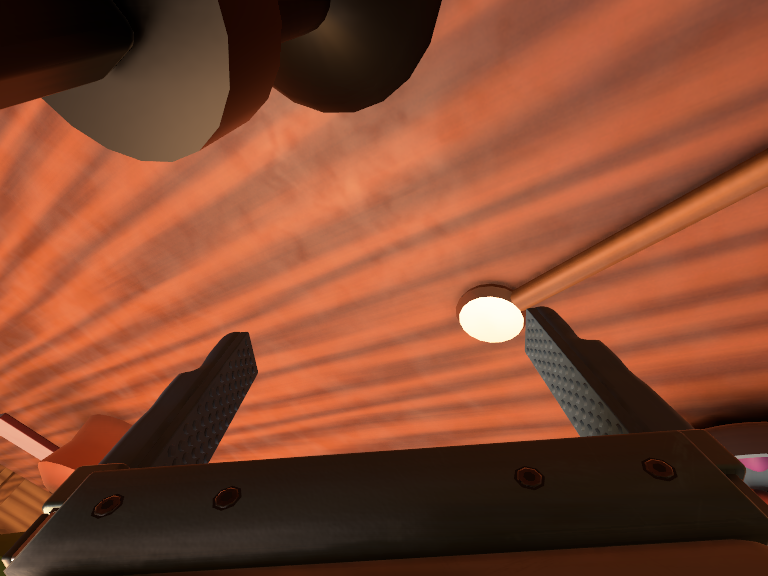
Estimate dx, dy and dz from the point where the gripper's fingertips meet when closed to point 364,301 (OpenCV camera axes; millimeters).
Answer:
(-20, -9, 211)

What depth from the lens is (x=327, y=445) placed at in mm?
579

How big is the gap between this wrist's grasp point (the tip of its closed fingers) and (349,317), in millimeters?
233

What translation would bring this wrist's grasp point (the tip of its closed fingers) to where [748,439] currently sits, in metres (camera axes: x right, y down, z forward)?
(0.275, 0.093, 0.139)

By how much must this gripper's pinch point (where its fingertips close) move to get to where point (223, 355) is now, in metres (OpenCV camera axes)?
(-0.059, 0.003, -0.019)

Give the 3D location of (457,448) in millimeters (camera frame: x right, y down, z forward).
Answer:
(13, 29, 72)

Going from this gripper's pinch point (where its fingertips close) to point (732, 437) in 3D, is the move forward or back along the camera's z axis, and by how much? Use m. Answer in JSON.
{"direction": "forward", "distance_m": 0.147}

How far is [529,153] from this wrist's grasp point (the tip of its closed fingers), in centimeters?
16.6

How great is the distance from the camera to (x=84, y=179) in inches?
14.56

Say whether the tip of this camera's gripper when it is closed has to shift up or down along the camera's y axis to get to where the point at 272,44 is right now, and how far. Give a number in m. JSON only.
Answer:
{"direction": "up", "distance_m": 0.096}

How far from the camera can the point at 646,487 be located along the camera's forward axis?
0.201ft

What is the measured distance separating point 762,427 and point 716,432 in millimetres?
29

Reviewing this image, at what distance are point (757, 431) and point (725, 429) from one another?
0.064ft

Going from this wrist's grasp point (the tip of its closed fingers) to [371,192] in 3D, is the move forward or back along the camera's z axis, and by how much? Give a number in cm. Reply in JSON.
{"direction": "forward", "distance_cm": 13.6}

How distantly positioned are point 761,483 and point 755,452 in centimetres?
14.0

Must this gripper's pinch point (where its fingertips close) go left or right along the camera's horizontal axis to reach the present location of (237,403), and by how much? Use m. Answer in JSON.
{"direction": "left", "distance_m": 0.054}

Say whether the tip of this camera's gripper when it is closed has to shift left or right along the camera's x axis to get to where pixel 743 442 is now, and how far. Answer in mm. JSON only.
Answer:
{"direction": "right", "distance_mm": 271}

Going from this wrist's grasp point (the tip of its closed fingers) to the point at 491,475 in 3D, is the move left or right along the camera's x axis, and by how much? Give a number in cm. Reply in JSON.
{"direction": "right", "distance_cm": 1.6}

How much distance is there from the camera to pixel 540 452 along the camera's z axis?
70mm

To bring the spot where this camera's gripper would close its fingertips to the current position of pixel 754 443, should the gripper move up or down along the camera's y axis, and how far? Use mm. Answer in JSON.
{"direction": "down", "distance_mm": 94}
